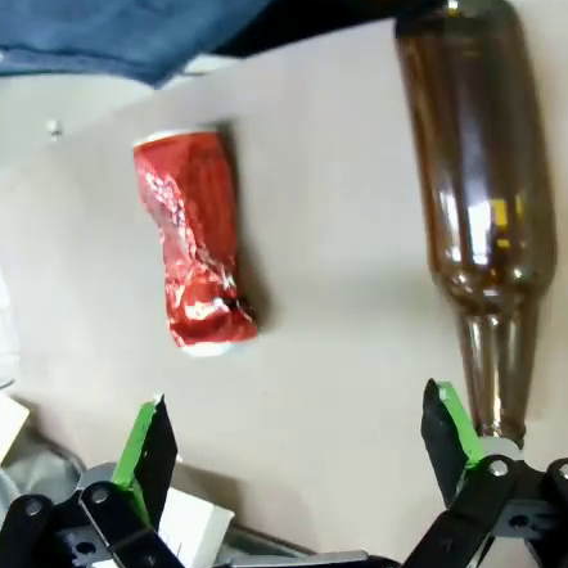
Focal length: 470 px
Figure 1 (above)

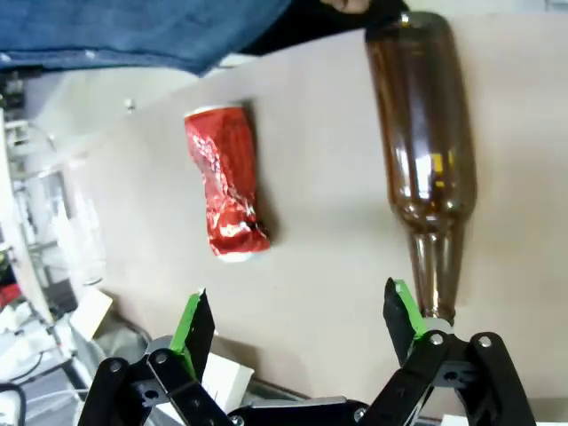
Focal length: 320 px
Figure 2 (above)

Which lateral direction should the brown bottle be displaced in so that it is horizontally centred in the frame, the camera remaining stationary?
Left.
